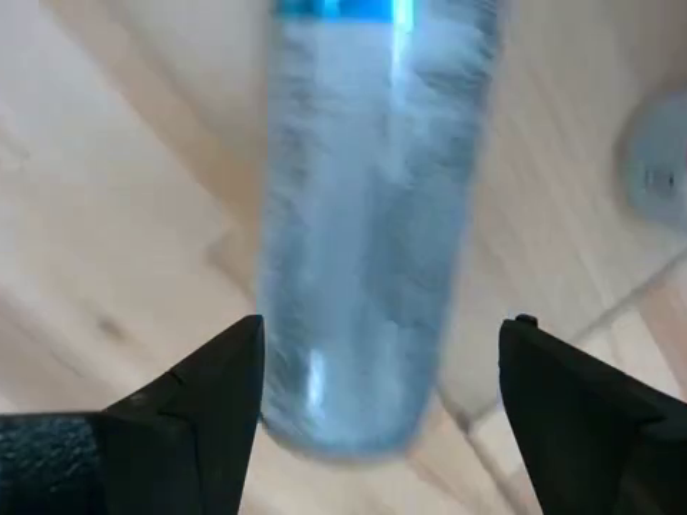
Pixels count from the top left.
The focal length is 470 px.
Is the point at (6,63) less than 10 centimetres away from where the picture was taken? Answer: nope
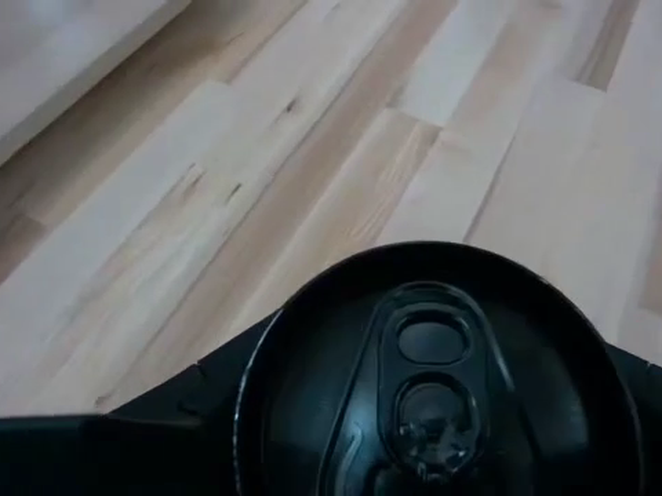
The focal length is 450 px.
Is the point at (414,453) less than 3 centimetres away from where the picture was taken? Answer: nope
